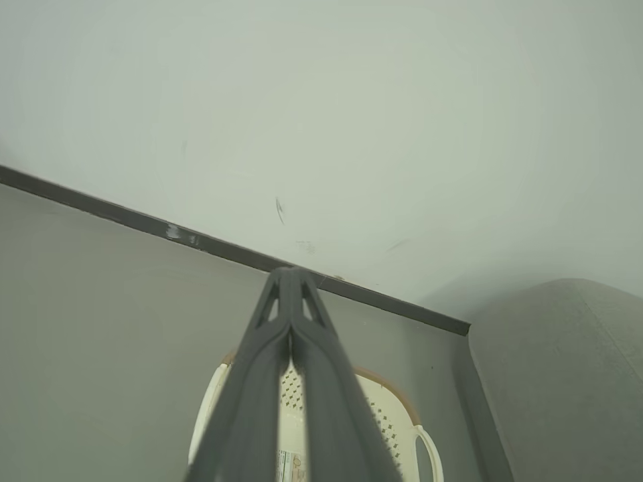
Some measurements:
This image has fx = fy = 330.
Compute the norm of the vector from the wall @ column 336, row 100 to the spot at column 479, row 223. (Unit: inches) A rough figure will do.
14 in
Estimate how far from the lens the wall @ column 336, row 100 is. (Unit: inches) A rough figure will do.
20 in
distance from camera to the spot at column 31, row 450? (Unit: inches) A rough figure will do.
15 in
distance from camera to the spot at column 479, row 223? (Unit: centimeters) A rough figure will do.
65 cm
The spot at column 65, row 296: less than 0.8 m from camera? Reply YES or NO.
YES
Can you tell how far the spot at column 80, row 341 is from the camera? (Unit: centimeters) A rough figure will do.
49 cm
